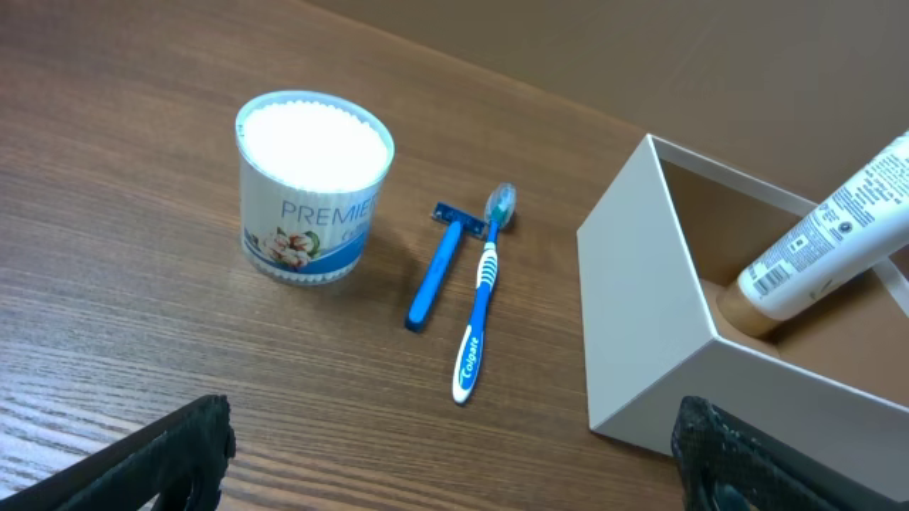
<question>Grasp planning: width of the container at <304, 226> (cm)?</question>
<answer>6.9</answer>
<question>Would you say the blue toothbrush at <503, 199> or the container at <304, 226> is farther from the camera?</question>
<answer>blue toothbrush</answer>
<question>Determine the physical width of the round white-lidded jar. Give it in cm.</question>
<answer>6.9</answer>
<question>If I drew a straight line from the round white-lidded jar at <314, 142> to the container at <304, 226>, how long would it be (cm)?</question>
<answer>4.4</answer>
